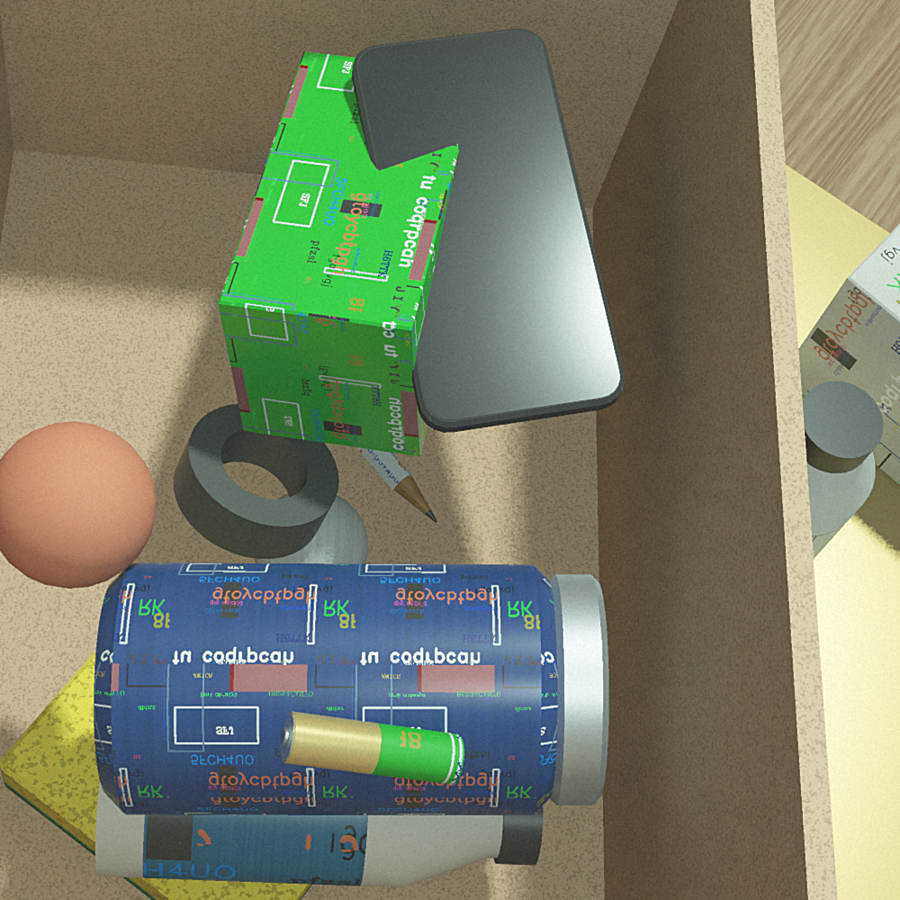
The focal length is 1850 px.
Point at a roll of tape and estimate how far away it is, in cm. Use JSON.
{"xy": [242, 510], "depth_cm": 63.3}
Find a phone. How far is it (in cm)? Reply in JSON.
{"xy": [499, 230], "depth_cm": 62.5}
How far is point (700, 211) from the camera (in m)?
0.617
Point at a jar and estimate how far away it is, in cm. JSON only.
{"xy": [353, 656], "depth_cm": 53.3}
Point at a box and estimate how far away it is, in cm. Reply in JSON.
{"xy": [334, 275], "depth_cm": 60.3}
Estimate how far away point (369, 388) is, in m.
0.621
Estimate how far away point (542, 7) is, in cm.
67.8
